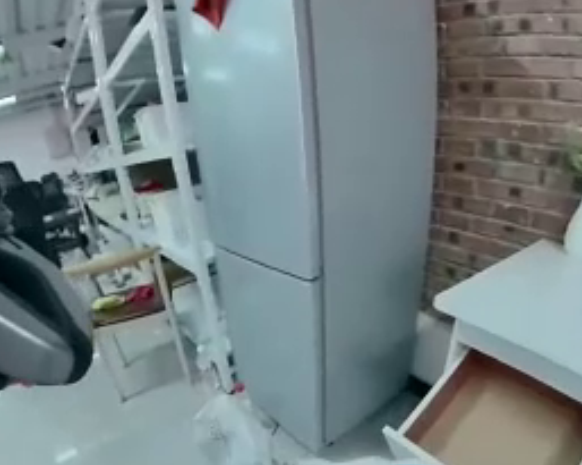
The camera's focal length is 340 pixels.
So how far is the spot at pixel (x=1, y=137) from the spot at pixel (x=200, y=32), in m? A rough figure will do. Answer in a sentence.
A string stretched from the spot at pixel (x=1, y=137) to the spot at pixel (x=200, y=32) would measure 5.7 metres.
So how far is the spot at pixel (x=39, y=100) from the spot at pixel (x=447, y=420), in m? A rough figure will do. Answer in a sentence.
A string stretched from the spot at pixel (x=39, y=100) to the spot at pixel (x=447, y=420) would measure 6.7 metres.
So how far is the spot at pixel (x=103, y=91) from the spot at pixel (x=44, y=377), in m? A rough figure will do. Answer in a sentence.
A string stretched from the spot at pixel (x=103, y=91) to the spot at pixel (x=44, y=377) would measure 2.2 metres.
